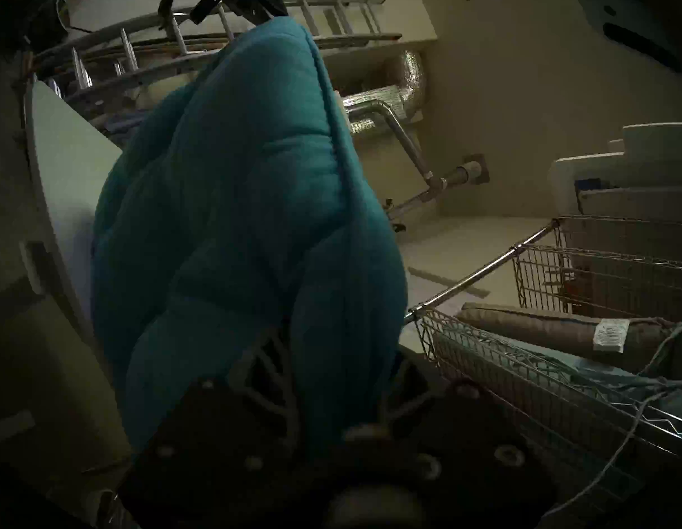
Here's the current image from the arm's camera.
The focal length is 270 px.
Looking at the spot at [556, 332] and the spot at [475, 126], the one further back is the spot at [475, 126].
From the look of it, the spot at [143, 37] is 1.32 metres from the camera.
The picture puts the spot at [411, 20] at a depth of 2.02 metres.
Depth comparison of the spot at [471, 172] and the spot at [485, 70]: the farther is the spot at [471, 172].
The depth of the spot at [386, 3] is 1.91 metres.
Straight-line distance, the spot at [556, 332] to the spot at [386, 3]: 2.74 metres.
